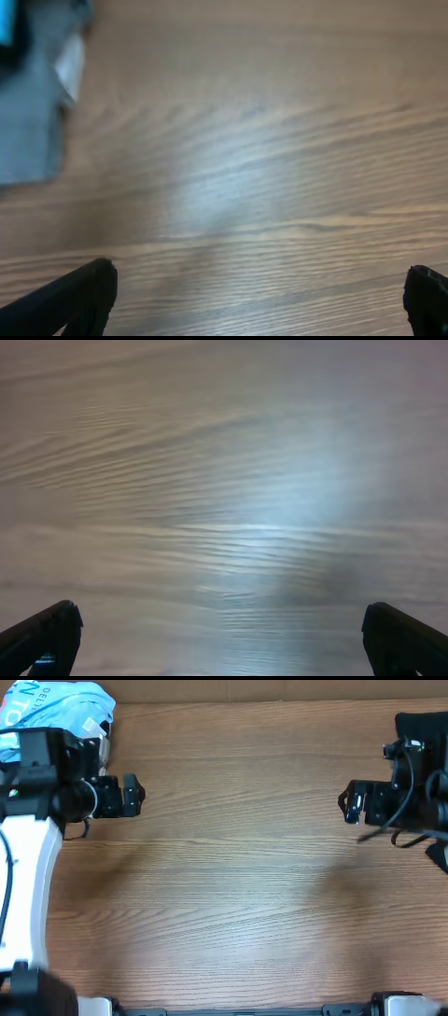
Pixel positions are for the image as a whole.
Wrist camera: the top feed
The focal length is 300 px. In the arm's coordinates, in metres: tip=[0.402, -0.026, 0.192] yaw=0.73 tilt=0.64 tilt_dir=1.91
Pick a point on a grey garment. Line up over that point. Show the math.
Grey garment: pixel (9, 132)
Where the gripper would land: (203, 229)
Error right in the picture: about -0.131 m
Error up in the picture: about 0.069 m
Picture right, in the arm's axes = (cos(yaw), sin(yaw)) = (cos(0.73), sin(0.73)) = (0.745, 0.667)
Picture up, in the arm's axes = (-sin(yaw), cos(yaw)) = (-0.667, 0.745)
Move = error right * picture right + error up * picture up = -0.131 * (0.745, 0.667) + 0.069 * (-0.667, 0.745) = (-0.144, -0.036) m
Goal = tip + move = (0.402, -0.026) + (-0.144, -0.036) = (0.258, -0.062) m
Distance to move = sqrt((-0.144)^2 + (-0.036)^2) = 0.148 m
Lined up to begin with (within 0.02 m)? 0.148 >= 0.02, so no
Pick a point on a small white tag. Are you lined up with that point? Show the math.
Small white tag: pixel (70, 65)
Where the gripper would land: (203, 229)
Error right in the picture: about -0.111 m
Error up in the picture: about 0.131 m
Picture right, in the arm's axes = (cos(yaw), sin(yaw)) = (cos(0.73), sin(0.73)) = (0.745, 0.667)
Picture up, in the arm's axes = (-sin(yaw), cos(yaw)) = (-0.667, 0.745)
Move = error right * picture right + error up * picture up = -0.111 * (0.745, 0.667) + 0.131 * (-0.667, 0.745) = (-0.170, 0.024) m
Goal = tip + move = (0.402, -0.026) + (-0.170, 0.024) = (0.232, -0.002) m
Distance to move = sqrt((-0.170)^2 + 0.024^2) = 0.172 m
Lined up (within 0.02 m)? 0.172 >= 0.02, so no
